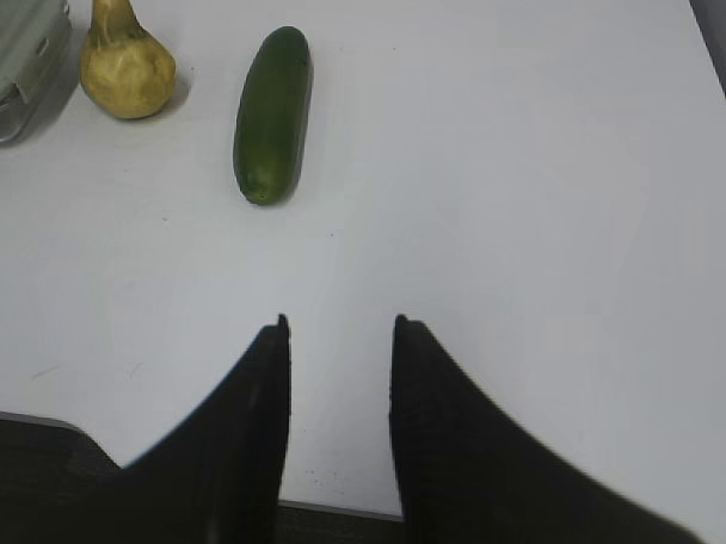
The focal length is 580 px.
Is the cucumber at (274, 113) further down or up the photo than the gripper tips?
Up
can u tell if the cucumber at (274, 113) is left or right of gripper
Left
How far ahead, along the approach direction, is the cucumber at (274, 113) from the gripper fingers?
317 millimetres
